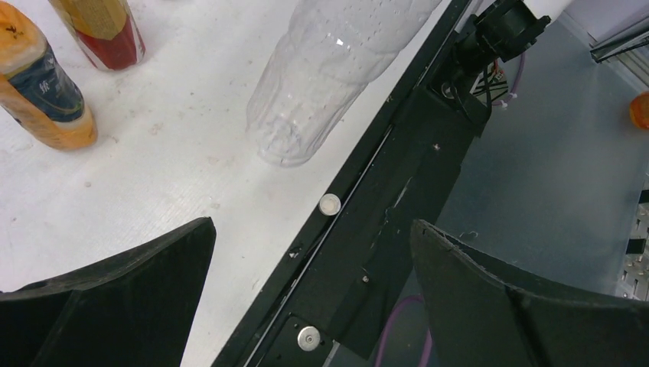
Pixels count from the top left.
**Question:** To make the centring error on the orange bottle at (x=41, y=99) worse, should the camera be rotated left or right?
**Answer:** right

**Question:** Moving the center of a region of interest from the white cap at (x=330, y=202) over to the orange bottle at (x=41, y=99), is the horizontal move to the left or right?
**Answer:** left

